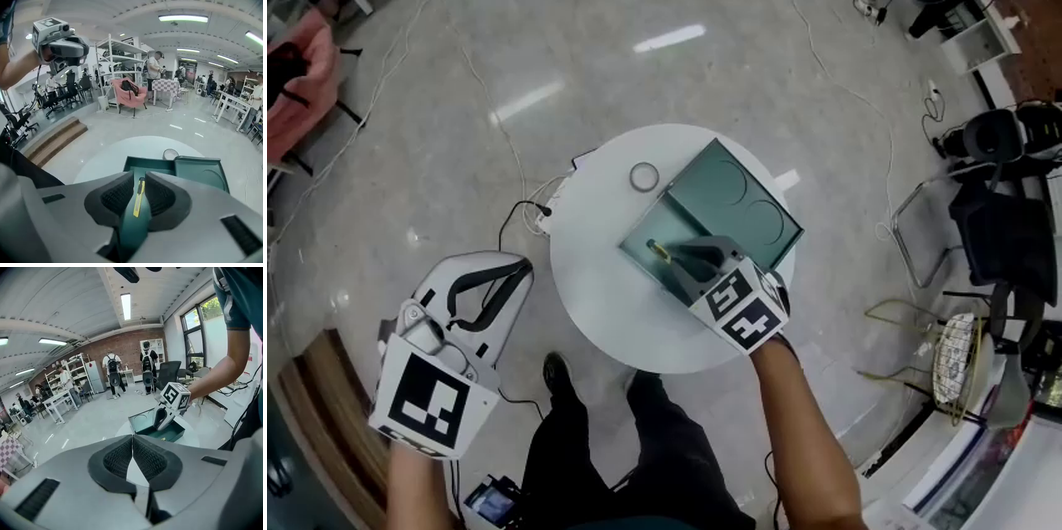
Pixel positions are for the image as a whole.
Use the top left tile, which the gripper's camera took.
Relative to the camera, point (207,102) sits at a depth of 314.6 centimetres.
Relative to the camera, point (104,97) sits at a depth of 252.7 centimetres.
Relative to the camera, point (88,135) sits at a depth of 171.1 centimetres.
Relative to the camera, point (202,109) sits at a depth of 240.4 centimetres.
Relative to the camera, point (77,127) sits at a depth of 178.6 centimetres.
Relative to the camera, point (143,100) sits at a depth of 217.9 centimetres.
